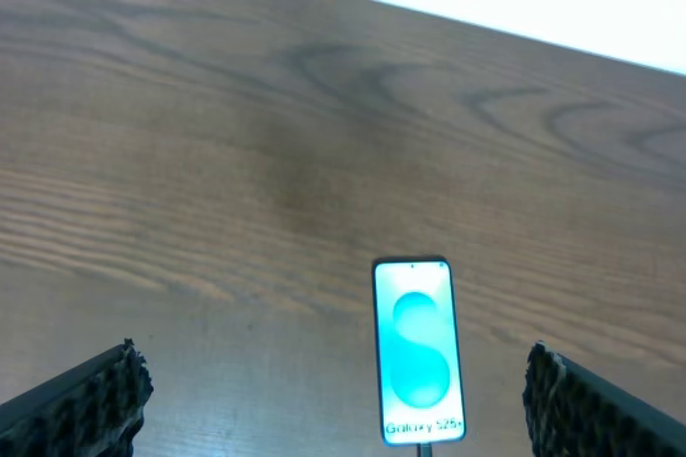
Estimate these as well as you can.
Question: fingertips to the phone @ (414,349), forward component along the tool axis only (millimetres)? Roughly is fine.
Answer: 212 millimetres.

Question: Would you need to slide right to line up with the phone @ (414,349)?
Answer: Yes.

